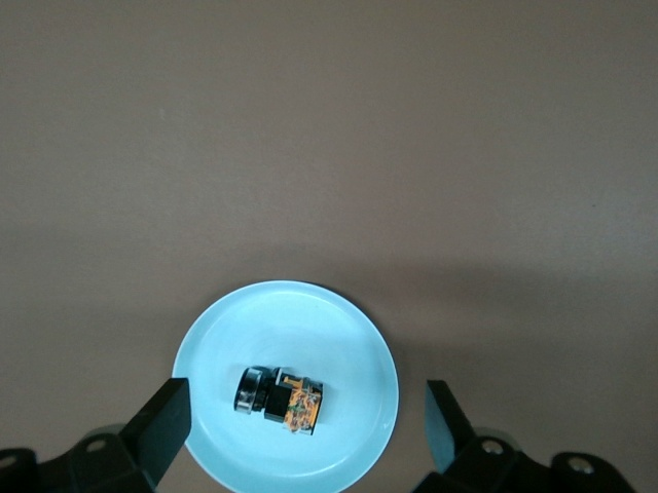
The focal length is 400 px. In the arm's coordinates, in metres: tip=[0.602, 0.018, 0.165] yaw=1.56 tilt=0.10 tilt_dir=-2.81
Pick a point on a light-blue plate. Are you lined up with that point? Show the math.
Light-blue plate: pixel (298, 328)
Where the gripper would land: (327, 326)
Gap right in the image ~ -0.025 m
Gap up in the image ~ -0.001 m
Image right, in the arm's axes = (cos(yaw), sin(yaw)) = (cos(1.56), sin(1.56)) = (0.011, 1.000)
Image up, in the arm's axes = (-sin(yaw), cos(yaw)) = (-1.000, 0.011)
Move = gap right * image right + gap up * image up = -0.025 * (0.011, 1.000) + (-0.001) * (-1.000, 0.011) = (0.001, -0.025) m
New position = tip + move = (0.602, 0.018) + (0.001, -0.025) = (0.603, -0.007) m
Length of the move = sqrt(0.001**2 + (-0.025)**2) = 0.025 m
Lined up (within 0.02 m)? 0.025 >= 0.02, so no
